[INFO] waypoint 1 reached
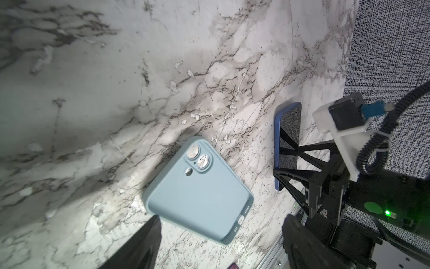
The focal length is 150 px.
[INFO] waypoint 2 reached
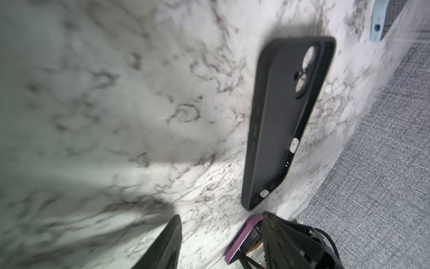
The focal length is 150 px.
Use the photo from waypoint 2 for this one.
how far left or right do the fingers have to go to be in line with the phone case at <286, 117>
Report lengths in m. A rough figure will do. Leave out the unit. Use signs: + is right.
0.06
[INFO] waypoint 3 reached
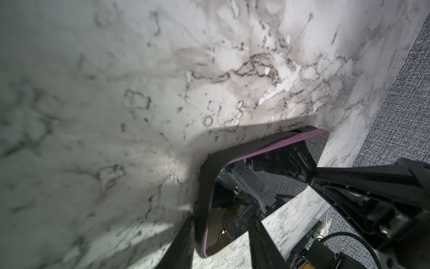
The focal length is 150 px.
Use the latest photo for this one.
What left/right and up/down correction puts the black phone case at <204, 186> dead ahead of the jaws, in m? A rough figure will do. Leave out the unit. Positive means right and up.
(-0.01, 0.03)
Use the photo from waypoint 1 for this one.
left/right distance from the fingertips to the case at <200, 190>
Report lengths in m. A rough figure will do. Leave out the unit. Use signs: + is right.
-0.02
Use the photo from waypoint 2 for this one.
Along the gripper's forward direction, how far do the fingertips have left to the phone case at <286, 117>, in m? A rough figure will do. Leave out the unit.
0.06
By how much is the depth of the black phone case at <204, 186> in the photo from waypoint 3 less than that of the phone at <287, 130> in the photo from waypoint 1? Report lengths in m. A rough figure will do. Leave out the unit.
0.16
